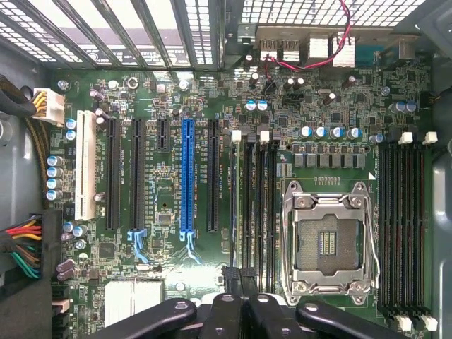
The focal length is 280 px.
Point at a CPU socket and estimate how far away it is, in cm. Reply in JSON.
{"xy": [328, 253], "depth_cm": 23.2}
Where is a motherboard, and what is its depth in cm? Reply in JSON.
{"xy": [292, 176], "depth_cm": 23.5}
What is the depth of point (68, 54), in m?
0.206
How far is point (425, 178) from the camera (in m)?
0.236
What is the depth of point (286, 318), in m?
0.084
